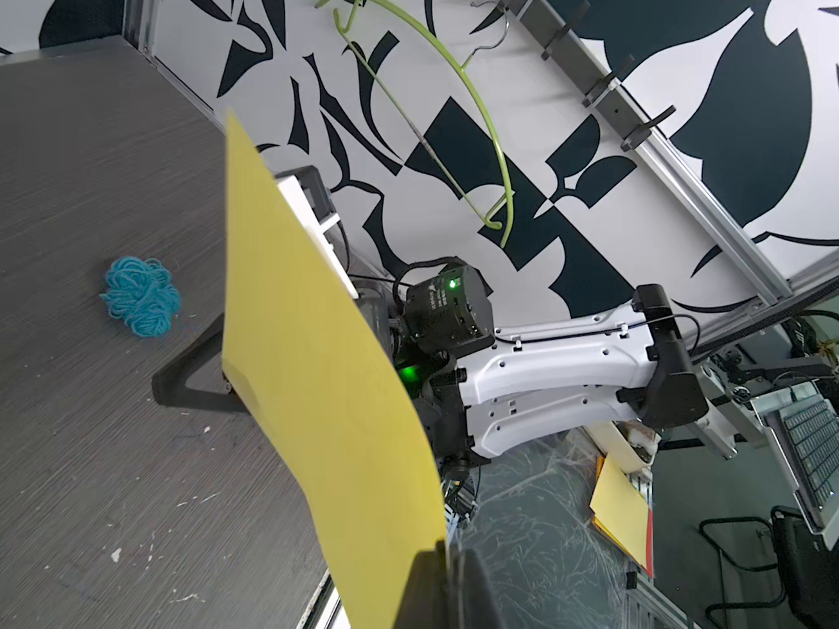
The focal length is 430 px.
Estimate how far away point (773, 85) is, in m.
0.502
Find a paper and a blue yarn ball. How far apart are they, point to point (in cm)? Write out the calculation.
Paper: at (618, 504), depth ≈ 89.3 cm
Blue yarn ball: at (142, 298), depth ≈ 50.8 cm
Gap across the image ≈ 81.2 cm
Depth gap = 89.3 − 50.8 = 38.5 cm
Distance = √(gap across the image² + depth gap²) = √(81.2² + 38.5²) = 89.9 cm
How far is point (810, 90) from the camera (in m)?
0.492
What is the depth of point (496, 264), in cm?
78.9
